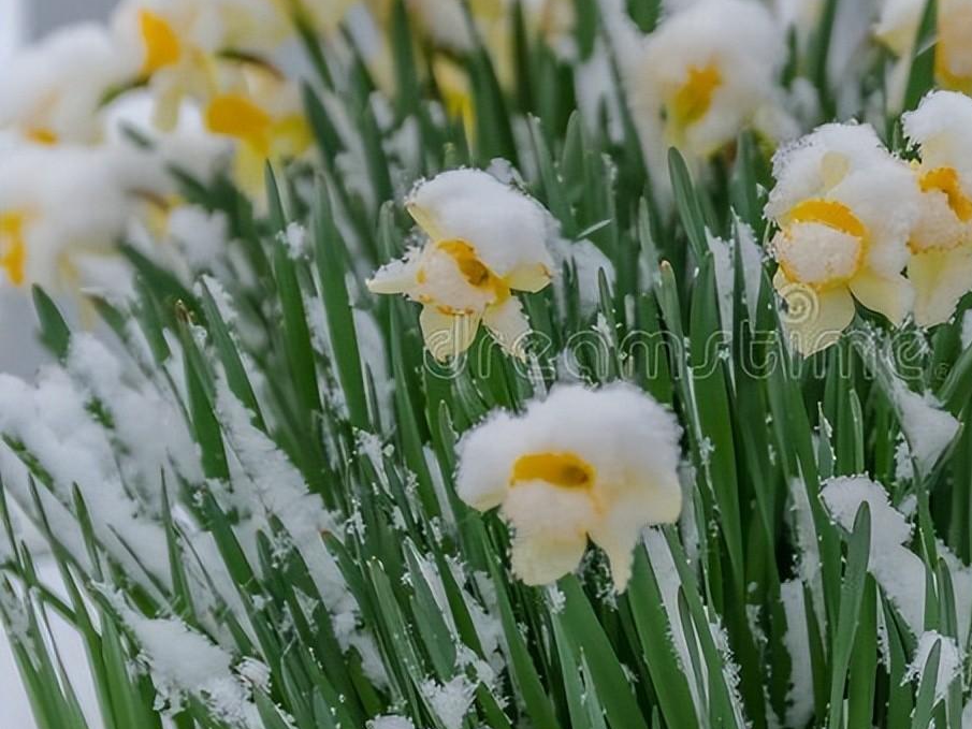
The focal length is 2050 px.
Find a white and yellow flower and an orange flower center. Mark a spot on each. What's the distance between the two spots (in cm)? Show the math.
White and yellow flower: pixel (962, 192), depth ≈ 51.1 cm
Orange flower center: pixel (554, 470), depth ≈ 48.8 cm
Gap in the image plane ≈ 12.1 cm
Depth gap = 51.1 - 48.8 = 2.3 cm
Total distance = √(gap in the image plane² + depth gap²) = √(12.1² + 2.3²) = 12.3 cm
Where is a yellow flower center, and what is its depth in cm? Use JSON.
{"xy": [823, 263], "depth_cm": 50.3}
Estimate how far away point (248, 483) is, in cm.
63.8
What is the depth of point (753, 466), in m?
0.60
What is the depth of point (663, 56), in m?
0.74
